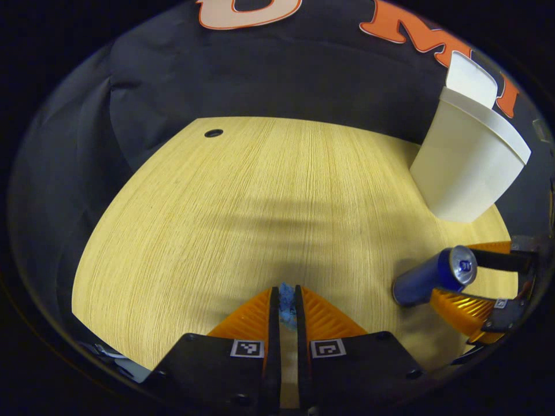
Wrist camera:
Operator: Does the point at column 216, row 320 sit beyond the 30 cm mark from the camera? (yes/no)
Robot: no
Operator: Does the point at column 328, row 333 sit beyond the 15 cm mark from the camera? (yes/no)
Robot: no
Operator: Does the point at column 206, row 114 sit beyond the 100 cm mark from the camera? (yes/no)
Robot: no
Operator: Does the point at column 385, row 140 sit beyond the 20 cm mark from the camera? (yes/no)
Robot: yes
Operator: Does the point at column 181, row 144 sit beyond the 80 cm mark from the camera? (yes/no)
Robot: no
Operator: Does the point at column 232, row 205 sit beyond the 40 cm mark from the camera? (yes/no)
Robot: no
